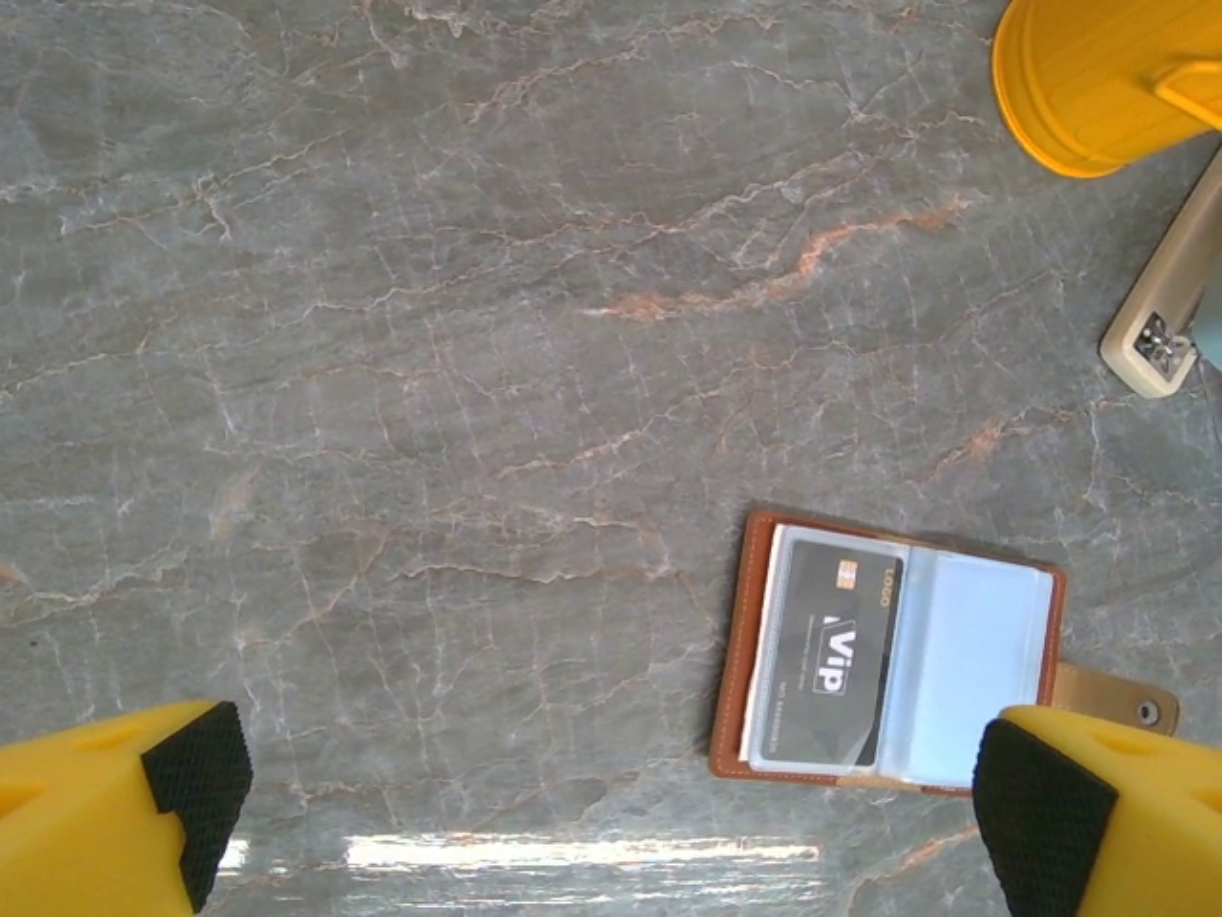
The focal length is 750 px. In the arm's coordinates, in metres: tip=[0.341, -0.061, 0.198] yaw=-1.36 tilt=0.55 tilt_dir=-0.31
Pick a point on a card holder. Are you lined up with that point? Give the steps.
Card holder: at (927, 746)
Spot straight below the gripper: (466, 566)
Error right in the image ≈ 0.186 m
Error up in the image ≈ -0.081 m
Image right, in the arm's axes = (cos(yaw), sin(yaw)) = (cos(-1.36), sin(-1.36)) = (0.209, -0.978)
Image up, in the arm's axes = (-sin(yaw), cos(yaw)) = (0.978, 0.209)
Move = error right * image right + error up * image up = 0.186 * (0.209, -0.978) + (-0.081) * (0.978, 0.209) = (-0.040, -0.199) m
Target = tip + move = (0.341, -0.061) + (-0.040, -0.199) = (0.301, -0.260) m
Length of the move = sqrt((-0.040)^2 + (-0.199)^2) = 0.203 m
Lined up (within 0.02 m)? 0.203 >= 0.02, so no
